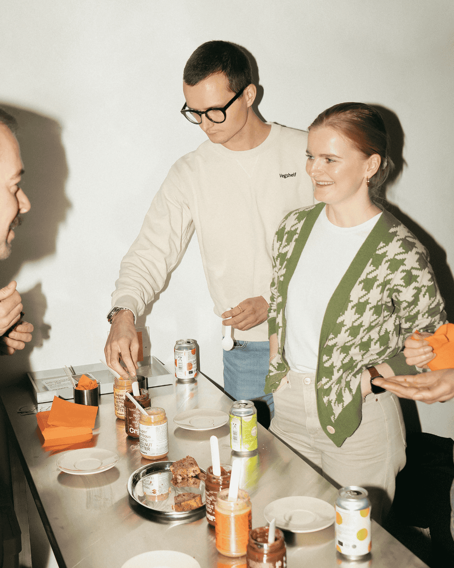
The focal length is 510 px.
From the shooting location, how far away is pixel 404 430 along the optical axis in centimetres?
171

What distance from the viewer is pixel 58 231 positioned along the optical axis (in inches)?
94.0

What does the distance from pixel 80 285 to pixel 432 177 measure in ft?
7.11

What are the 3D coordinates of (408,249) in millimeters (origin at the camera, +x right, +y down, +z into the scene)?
(568, -109, 1592)

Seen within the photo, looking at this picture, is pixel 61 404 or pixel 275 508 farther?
pixel 61 404

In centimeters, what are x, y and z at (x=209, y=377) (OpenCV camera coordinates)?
(-10, 51, 280)

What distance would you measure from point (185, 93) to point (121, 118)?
0.54m

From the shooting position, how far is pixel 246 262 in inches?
88.4

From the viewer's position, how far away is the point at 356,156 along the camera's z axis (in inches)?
64.4

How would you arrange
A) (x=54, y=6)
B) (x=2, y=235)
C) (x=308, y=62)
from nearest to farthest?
(x=2, y=235) < (x=54, y=6) < (x=308, y=62)

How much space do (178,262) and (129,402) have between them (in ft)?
3.72

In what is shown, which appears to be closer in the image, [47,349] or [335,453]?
[335,453]

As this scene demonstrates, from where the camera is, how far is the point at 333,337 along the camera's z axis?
1.63 metres

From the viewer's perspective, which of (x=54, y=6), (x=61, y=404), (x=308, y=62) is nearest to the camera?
(x=61, y=404)

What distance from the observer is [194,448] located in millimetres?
1561

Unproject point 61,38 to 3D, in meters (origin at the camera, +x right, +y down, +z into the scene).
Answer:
(-0.73, -1.09, 2.26)

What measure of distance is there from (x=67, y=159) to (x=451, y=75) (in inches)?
90.5

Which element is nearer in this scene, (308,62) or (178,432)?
(178,432)

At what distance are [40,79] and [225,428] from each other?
5.59ft

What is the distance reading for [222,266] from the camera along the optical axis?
2281 millimetres

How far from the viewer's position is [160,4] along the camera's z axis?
7.82 ft

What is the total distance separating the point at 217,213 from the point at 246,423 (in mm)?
1060

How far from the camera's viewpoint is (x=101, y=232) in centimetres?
246
